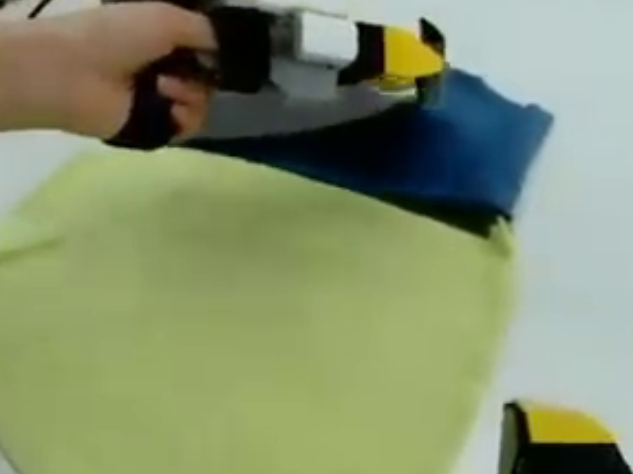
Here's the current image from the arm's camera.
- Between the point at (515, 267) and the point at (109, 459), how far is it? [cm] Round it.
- 22 cm
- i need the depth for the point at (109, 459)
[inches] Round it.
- 7 in
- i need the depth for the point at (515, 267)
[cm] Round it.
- 24 cm
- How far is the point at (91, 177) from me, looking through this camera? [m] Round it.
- 0.34 m
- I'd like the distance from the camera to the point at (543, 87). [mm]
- 383 mm
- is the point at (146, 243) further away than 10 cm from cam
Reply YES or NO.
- YES
